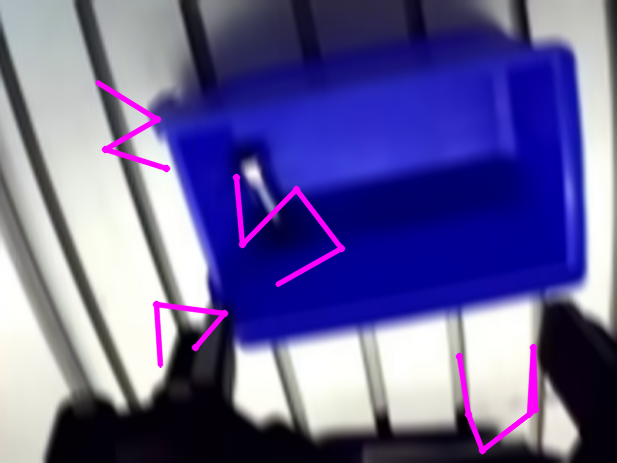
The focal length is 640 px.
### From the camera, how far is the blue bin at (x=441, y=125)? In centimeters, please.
Somewhere near 29.7 cm.

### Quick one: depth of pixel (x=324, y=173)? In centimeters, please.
I'd estimate 30.8 cm.

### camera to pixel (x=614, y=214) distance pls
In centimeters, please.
Pixel (x=614, y=214) sits about 32.4 cm away.

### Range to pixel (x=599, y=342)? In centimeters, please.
Roughly 14.0 cm from the viewpoint.

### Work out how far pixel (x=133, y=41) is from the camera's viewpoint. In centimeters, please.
About 28.2 cm from the camera.

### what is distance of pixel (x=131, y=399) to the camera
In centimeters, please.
It's about 37.9 cm away.

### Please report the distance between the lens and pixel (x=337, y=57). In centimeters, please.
The camera is 28.2 cm from pixel (x=337, y=57).

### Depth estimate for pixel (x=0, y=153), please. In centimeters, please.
I'd estimate 31.0 cm.

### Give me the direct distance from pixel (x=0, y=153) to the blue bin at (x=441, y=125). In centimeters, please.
Close to 22.8 cm.

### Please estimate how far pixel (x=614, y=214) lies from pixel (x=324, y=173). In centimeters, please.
roughly 16.4 cm

